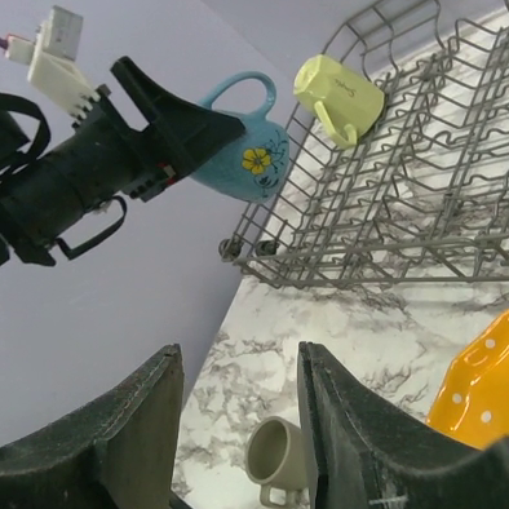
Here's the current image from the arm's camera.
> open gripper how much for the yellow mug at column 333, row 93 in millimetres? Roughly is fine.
82 mm
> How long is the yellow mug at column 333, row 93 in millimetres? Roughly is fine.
126 mm
